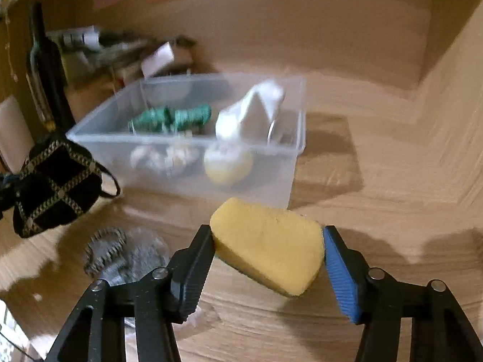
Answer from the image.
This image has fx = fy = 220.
the yellow sponge maximum length (mm) = 64
